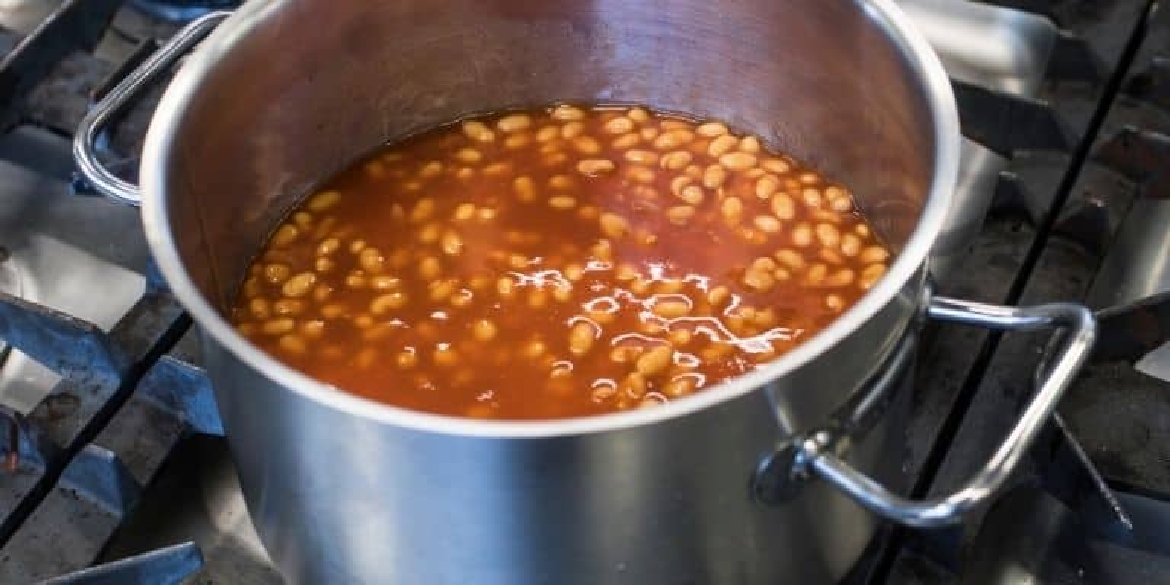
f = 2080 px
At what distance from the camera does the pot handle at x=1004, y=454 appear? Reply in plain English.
Roughly 60.2 cm from the viewpoint.
